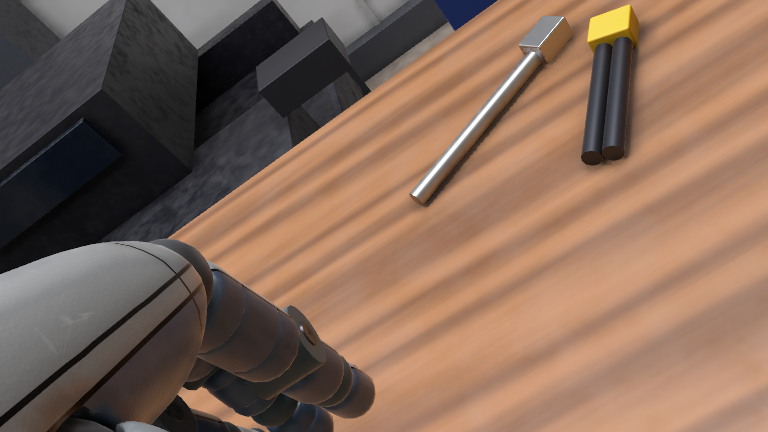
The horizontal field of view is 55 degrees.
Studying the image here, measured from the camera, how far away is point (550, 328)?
0.478 metres

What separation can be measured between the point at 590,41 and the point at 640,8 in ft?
0.215

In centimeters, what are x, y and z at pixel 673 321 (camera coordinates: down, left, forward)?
(6.2, -16.9, 43.0)

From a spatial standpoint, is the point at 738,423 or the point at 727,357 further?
the point at 727,357

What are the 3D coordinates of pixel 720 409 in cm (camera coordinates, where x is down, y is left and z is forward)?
(10.1, -17.5, 38.2)

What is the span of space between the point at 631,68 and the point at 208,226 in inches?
19.45

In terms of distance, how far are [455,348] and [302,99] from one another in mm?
1075

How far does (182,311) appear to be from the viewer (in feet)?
0.358

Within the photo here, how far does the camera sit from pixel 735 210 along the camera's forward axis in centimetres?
45.3

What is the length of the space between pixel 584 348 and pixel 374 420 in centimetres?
15.7

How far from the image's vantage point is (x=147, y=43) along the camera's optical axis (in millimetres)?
1901

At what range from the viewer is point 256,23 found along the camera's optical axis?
7.350 feet

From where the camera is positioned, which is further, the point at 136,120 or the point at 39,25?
the point at 39,25

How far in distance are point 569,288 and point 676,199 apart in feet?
0.299

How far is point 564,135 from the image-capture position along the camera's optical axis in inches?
23.23

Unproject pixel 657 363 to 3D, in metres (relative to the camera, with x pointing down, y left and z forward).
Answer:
(0.084, -0.156, 0.419)

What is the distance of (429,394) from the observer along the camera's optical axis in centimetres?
50.1

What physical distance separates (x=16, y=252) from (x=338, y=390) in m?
1.750

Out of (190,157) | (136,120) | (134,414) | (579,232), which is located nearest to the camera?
(134,414)

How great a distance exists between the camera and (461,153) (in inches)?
25.22

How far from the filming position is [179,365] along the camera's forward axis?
10.6cm

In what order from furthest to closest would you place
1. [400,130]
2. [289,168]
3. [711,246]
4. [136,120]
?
[136,120], [289,168], [400,130], [711,246]
